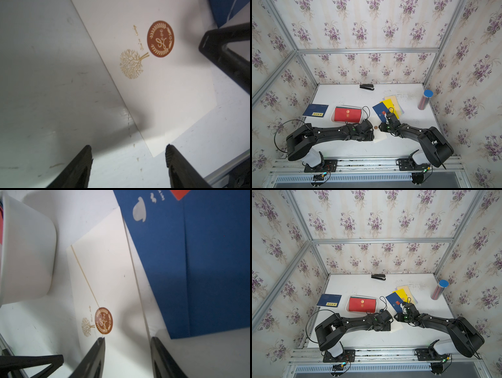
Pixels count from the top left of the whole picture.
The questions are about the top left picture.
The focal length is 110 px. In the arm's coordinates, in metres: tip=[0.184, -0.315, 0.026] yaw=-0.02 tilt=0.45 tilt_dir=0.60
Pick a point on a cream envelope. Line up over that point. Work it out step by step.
Cream envelope: pixel (155, 87)
Where the gripper would land: (125, 138)
Offset right in the picture ~ 0.031 m
Offset up in the picture ~ 0.048 m
Picture right, in the arm's axes = (cos(yaw), sin(yaw)) = (cos(-0.02), sin(-0.02)) = (1.000, -0.020)
Picture up, in the arm's axes = (-sin(yaw), cos(yaw)) = (0.020, 1.000)
Move = offset right * picture right + offset up * picture up = 0.031 * (1.000, -0.020) + 0.048 * (0.020, 1.000) = (0.032, 0.047) m
Goal = tip + move = (0.184, -0.315) + (0.032, 0.047) = (0.216, -0.268) m
Length of the move = sqrt(0.032**2 + 0.047**2) = 0.057 m
Lined up before moving (within 0.02 m)? 0.057 >= 0.02, so no
